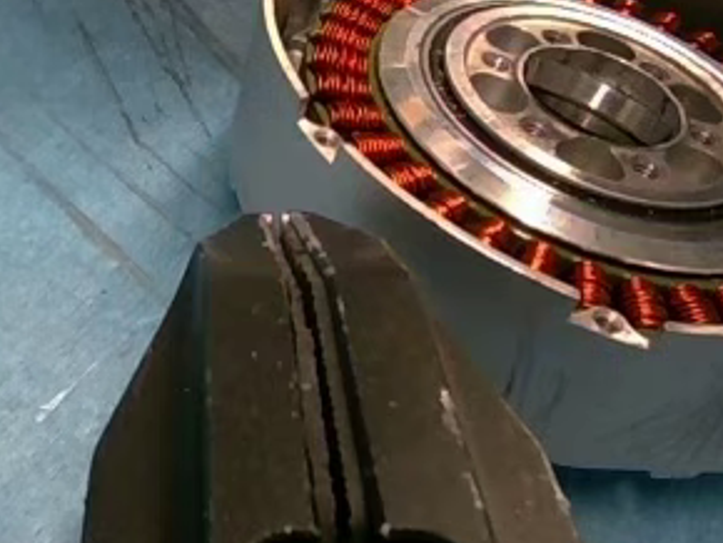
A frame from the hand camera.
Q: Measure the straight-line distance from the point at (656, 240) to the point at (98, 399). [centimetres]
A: 6.6 cm
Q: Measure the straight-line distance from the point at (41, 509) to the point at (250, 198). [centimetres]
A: 4.7 cm
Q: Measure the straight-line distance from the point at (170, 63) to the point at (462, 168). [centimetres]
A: 5.6 cm
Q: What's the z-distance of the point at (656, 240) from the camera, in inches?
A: 4.7 in
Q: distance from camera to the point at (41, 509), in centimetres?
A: 9.6 cm
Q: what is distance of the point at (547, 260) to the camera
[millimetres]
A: 116 mm
